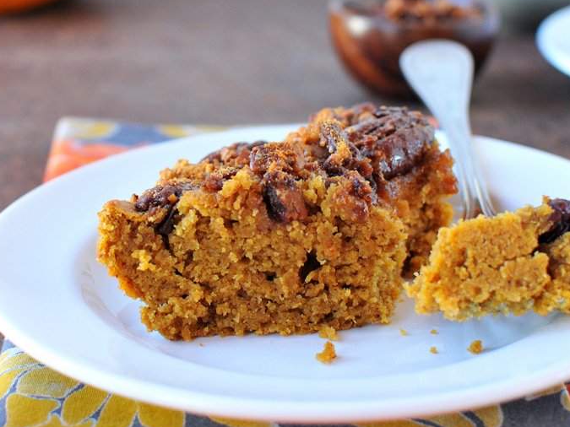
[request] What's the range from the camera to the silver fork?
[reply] about 446 mm
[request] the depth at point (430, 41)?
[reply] about 502 mm
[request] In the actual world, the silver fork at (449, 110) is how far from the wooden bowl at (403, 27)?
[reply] about 62 mm
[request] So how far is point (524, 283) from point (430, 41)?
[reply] about 169 mm
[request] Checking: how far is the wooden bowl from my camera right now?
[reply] about 502 mm
